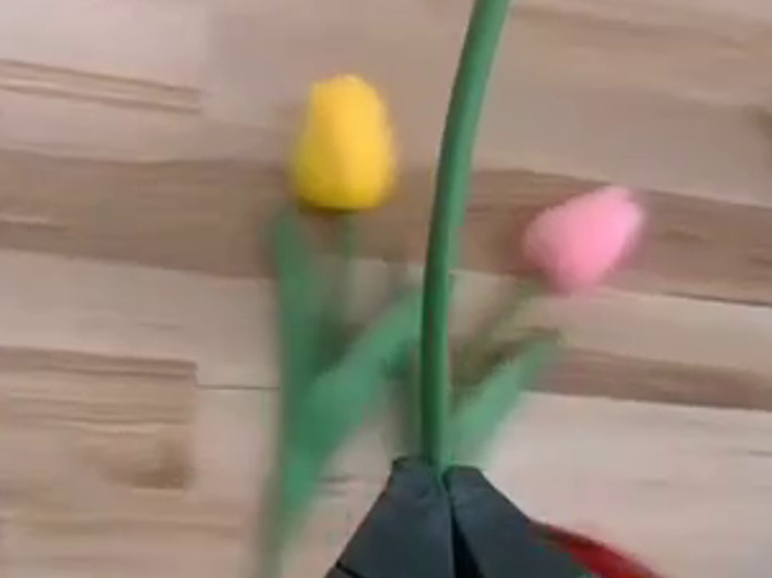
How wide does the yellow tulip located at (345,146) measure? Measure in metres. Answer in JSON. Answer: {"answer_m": 0.03}
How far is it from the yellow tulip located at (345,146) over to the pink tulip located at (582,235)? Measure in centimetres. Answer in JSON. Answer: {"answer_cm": 9}
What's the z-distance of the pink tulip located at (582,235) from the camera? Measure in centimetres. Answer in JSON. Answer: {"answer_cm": 30}
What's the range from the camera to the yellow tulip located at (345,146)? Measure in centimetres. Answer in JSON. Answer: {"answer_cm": 27}
